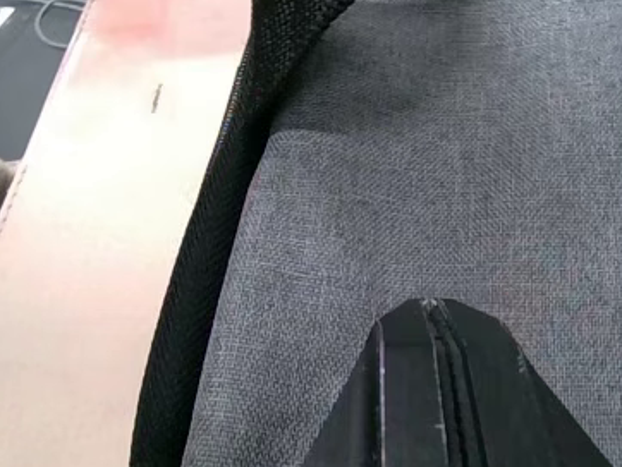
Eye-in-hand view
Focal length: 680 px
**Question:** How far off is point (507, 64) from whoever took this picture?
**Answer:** Roughly 11.9 centimetres.

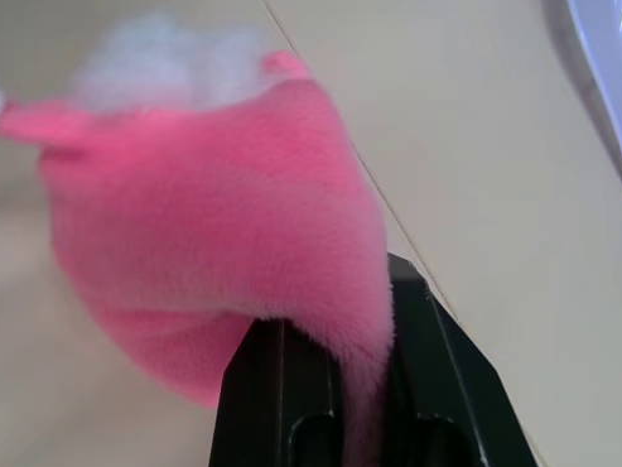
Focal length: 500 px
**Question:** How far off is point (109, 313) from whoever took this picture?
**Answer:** Roughly 10.1 centimetres.

